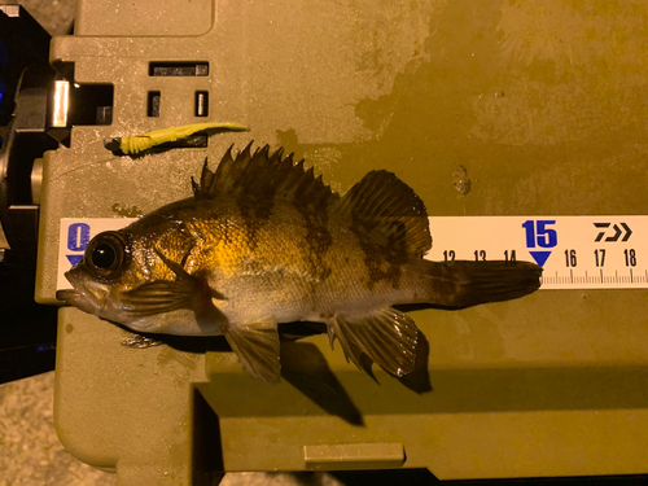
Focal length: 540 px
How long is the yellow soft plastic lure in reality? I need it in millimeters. 47
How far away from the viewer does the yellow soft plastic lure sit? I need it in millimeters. 178
